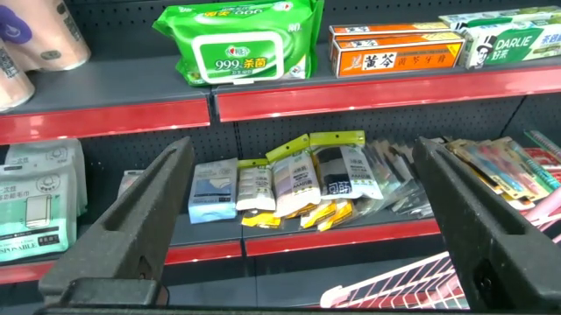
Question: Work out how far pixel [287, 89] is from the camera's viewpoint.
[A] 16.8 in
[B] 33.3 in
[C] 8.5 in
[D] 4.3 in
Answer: [A] 16.8 in

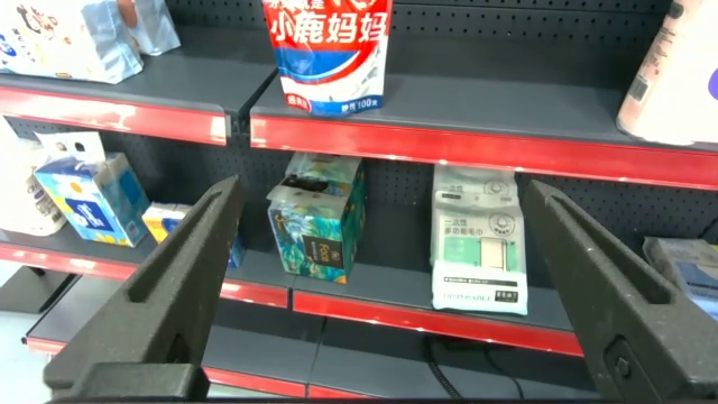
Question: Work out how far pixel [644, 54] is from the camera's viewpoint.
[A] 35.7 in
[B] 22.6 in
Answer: [B] 22.6 in

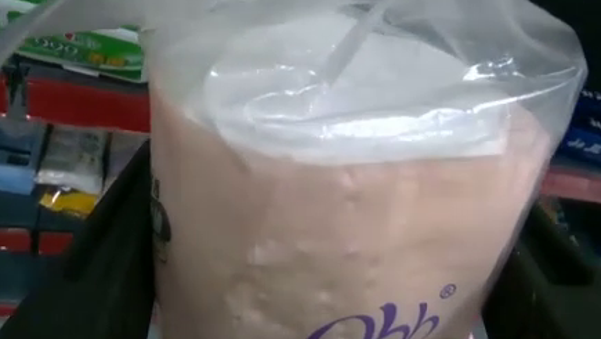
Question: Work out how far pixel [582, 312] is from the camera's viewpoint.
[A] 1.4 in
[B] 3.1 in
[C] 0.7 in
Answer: [B] 3.1 in

